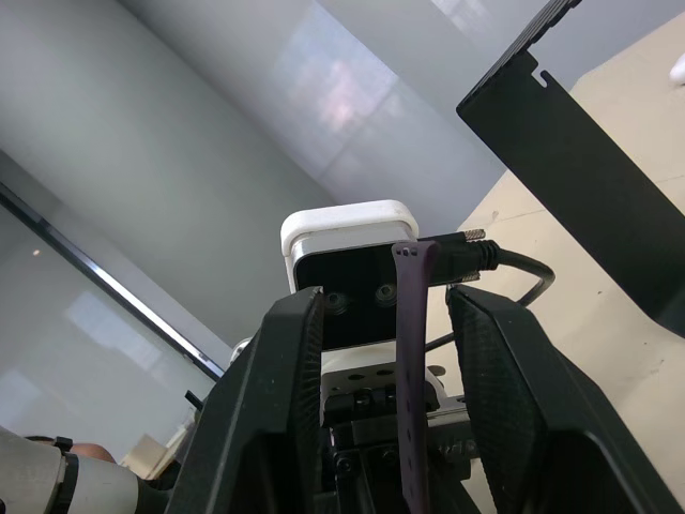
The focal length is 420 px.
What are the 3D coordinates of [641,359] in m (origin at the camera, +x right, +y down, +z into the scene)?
(0.172, 0.060, 0.239)

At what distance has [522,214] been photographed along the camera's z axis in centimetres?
53.0

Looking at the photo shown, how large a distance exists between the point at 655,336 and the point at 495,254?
16.0 cm

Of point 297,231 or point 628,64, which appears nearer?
point 297,231

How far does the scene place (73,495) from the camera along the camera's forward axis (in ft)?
0.876

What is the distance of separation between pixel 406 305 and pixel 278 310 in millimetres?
39

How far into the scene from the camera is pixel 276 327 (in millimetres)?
74

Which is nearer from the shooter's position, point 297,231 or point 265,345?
point 265,345

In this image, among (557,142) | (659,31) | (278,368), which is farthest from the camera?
(659,31)

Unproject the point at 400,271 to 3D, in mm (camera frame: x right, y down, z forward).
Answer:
(16, 4, 116)

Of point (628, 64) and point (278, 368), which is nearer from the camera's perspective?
point (278, 368)

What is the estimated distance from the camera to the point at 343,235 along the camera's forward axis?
0.134 metres

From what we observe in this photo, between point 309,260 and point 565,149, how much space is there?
0.142 meters

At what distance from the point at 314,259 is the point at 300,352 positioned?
67 mm

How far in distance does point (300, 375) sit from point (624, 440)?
4.6cm

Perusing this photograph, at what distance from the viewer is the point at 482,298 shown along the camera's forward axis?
8.4 centimetres

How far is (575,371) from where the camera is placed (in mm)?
63

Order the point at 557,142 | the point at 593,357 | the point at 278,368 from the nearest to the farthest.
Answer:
the point at 278,368 → the point at 557,142 → the point at 593,357

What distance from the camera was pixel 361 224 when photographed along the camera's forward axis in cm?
13.4

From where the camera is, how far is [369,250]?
13.2cm

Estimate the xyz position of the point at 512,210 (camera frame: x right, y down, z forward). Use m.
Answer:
(0.230, -0.061, 0.569)

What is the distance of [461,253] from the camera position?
5.98 inches

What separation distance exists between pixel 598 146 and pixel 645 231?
5.1cm
